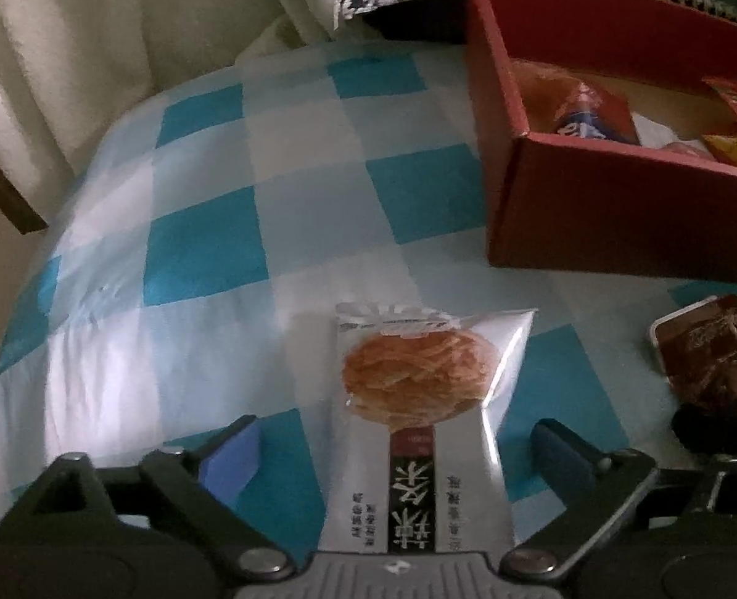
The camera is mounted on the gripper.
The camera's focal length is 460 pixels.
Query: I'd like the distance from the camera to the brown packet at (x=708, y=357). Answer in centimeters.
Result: Estimated at 14.2 centimeters.
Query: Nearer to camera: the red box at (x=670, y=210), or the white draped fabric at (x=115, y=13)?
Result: Closer: the red box
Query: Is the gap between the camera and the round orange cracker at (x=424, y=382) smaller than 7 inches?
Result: yes
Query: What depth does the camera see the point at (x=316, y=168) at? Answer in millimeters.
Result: Roughly 222 millimeters from the viewpoint.
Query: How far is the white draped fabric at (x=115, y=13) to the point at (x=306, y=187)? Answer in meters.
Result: About 0.205 meters apart.
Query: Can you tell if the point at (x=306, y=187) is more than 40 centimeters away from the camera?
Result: no
